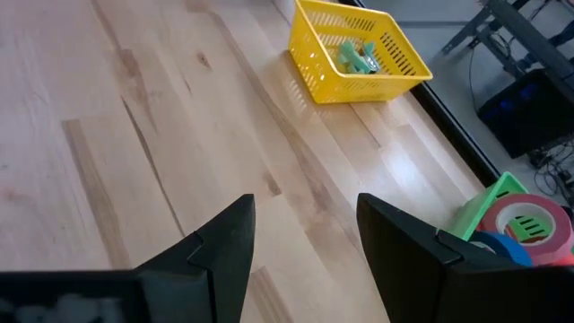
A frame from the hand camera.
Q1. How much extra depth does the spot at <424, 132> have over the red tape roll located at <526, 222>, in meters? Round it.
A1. 0.10 metres.

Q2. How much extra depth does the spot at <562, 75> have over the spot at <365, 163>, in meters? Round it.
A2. 1.83 metres.

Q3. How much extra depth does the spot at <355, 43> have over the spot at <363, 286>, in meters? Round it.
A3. 0.16 metres.

